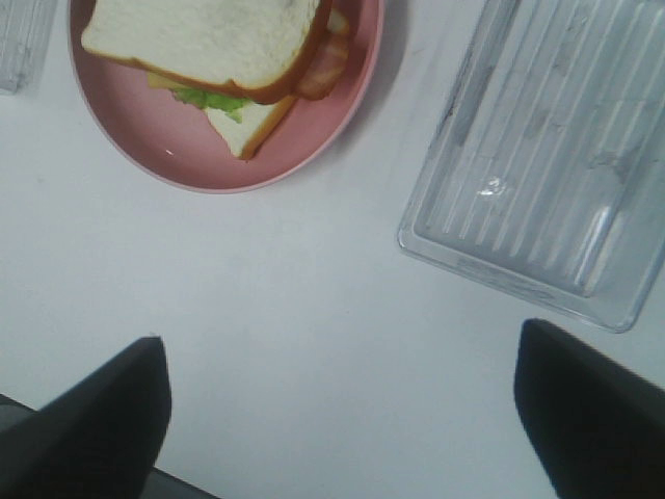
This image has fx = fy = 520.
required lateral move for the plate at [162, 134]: left
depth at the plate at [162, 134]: 0.359 m
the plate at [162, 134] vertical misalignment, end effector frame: up by 0.006 m
